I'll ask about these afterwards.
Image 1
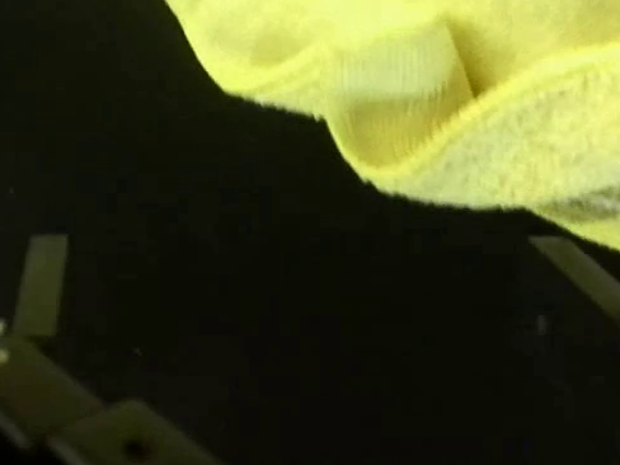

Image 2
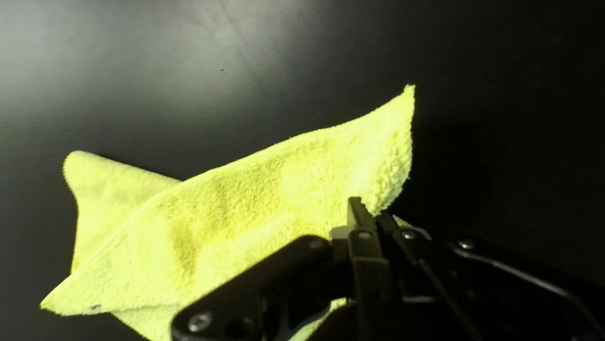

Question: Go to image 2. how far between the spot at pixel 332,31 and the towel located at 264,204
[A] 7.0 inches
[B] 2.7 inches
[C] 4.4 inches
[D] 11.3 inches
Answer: [C]

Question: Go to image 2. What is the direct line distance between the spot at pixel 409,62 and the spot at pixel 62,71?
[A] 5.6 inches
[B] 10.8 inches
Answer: [B]

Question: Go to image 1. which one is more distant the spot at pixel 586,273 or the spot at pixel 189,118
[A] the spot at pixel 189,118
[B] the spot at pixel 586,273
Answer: [A]

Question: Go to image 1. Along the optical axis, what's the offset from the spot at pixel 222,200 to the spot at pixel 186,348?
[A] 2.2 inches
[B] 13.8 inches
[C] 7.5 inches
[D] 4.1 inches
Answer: [A]

